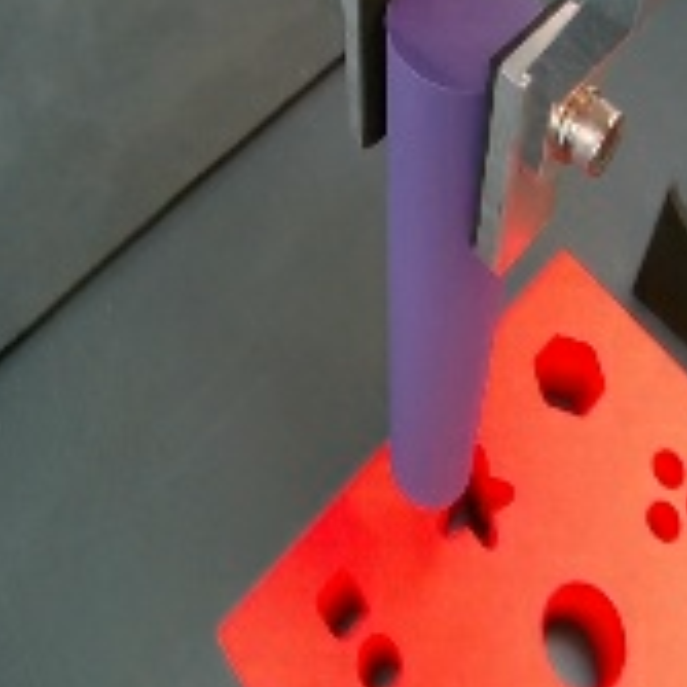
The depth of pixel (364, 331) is 39.2 cm.
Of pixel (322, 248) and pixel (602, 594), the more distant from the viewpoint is pixel (322, 248).
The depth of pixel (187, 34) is 42.9 cm.
